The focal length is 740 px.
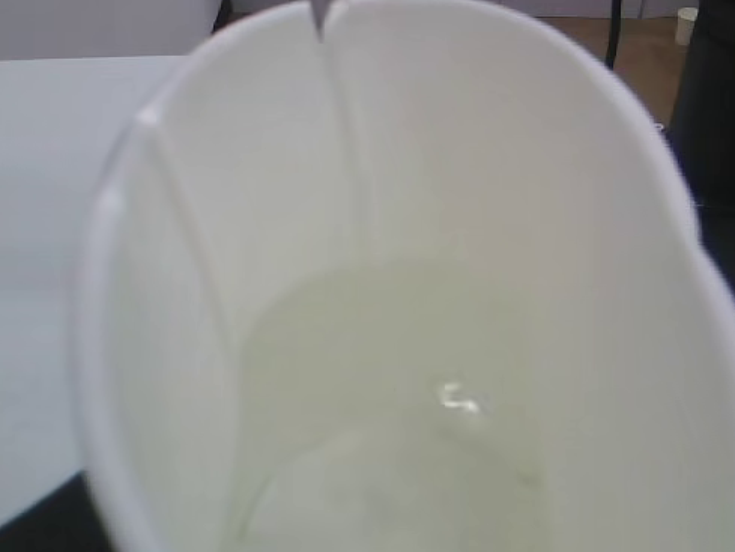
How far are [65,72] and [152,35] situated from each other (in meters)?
1.129

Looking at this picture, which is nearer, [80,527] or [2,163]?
[80,527]

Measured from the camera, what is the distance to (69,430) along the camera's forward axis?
333 mm

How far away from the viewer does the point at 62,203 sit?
445mm

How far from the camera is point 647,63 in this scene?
2.279 metres

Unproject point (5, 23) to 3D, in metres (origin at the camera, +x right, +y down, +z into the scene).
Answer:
(-0.496, -0.346, 1.003)

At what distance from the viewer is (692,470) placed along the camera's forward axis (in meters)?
0.085

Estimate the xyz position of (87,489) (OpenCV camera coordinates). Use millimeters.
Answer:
(-31, 23, 84)

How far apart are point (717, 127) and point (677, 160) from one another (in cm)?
3.7

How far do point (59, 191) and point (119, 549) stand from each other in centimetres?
42.2

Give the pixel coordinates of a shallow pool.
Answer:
(387, 445)

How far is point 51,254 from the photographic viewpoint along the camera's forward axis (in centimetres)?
41.4

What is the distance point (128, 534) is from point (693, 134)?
40.6 cm

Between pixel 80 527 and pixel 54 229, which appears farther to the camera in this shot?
pixel 54 229

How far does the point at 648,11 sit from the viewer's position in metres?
2.475

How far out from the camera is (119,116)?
50.9 centimetres

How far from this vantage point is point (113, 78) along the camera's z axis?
54.5cm
